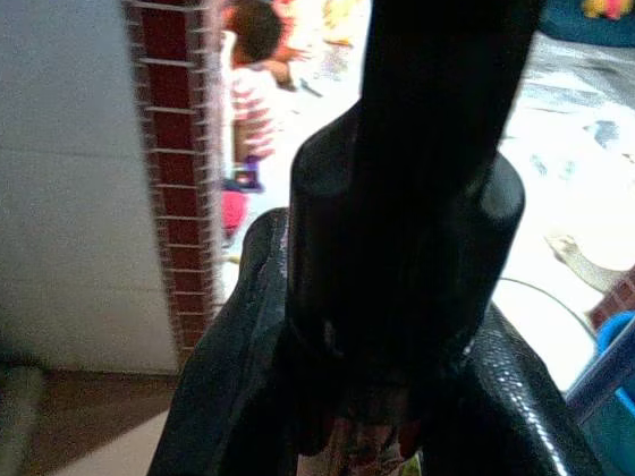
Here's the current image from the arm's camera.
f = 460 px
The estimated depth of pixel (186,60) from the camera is 40.8 cm.
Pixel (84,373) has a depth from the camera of 81.9 cm.
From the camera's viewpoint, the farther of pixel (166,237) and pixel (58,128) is pixel (166,237).
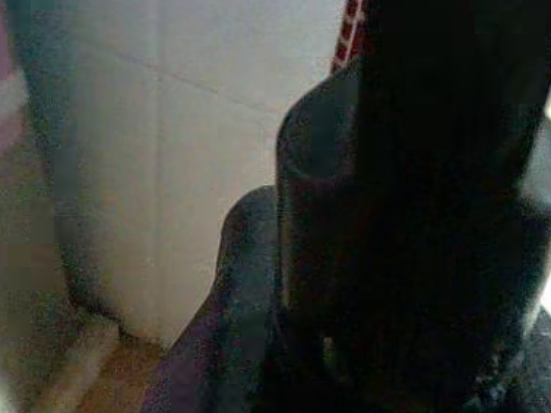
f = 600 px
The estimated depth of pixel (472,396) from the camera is 5.9 cm.
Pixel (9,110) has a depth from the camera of 55.5 cm.
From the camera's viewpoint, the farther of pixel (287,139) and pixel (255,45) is pixel (255,45).
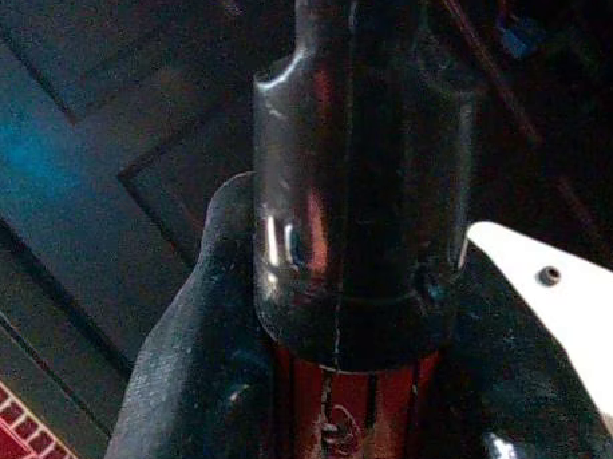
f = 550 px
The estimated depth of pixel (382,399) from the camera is 6.3 cm.
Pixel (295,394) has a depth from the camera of 6.4 cm.
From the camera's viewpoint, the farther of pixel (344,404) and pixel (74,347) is pixel (74,347).
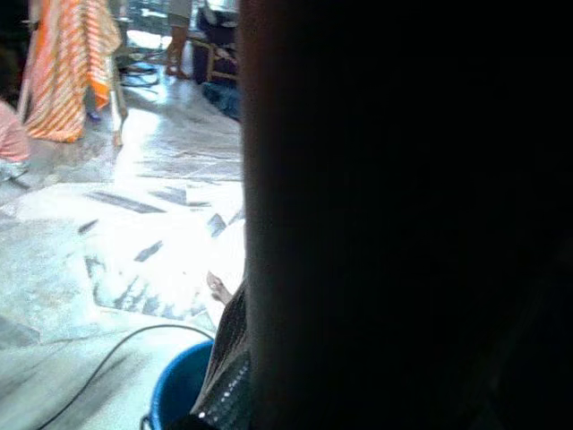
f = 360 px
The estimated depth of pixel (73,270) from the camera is 114.7 cm.
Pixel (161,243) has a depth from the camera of 135.2 cm.
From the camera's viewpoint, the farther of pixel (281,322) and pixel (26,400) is pixel (26,400).
